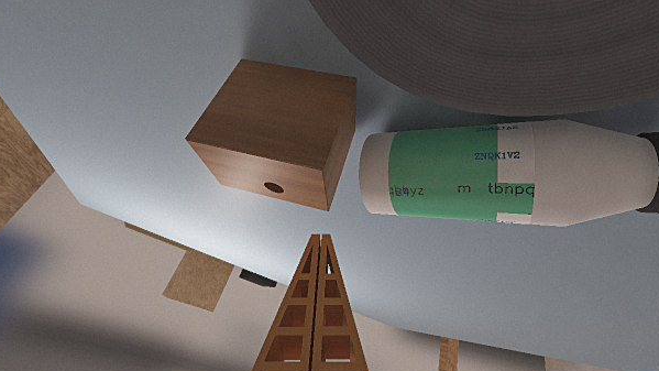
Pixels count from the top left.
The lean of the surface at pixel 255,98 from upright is 0 deg.
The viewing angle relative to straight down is 63 deg.
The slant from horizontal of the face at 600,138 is 83 deg.
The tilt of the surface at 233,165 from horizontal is 0 deg.
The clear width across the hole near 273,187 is 1.0 centimetres.
